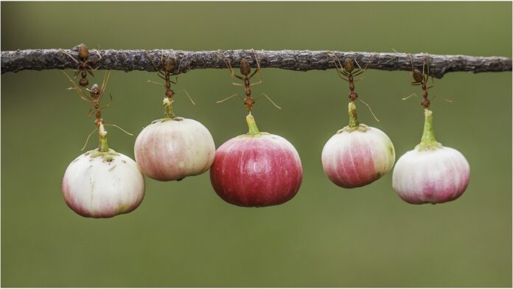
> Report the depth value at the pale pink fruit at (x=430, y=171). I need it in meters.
About 0.156 m
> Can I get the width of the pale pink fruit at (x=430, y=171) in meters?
About 0.011 m
